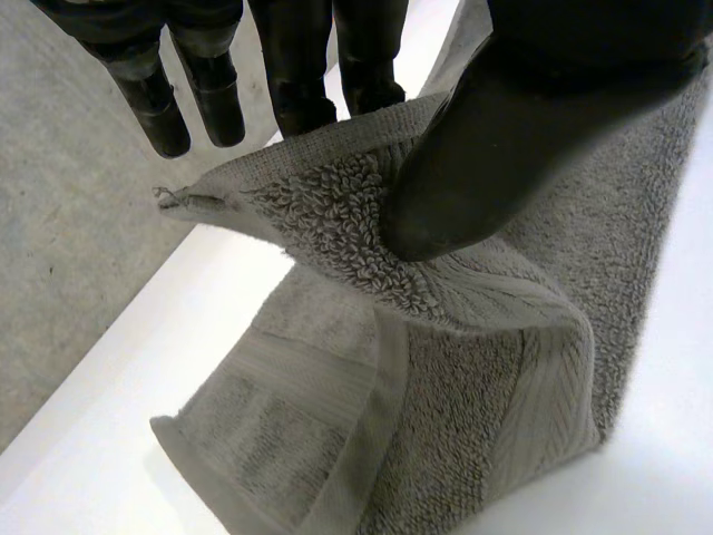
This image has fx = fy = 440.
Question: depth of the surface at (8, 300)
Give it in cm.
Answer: The camera is 51.7 cm from the surface at (8, 300).

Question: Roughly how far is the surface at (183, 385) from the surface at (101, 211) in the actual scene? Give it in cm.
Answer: Around 35.0 cm, point to point.

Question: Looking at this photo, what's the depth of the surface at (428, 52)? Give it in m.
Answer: Maybe 0.618 m.

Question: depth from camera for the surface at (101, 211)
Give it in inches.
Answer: About 23.0 in.

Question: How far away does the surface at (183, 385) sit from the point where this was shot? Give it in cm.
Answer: The depth is 35.6 cm.

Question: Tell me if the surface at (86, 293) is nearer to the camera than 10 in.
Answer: no

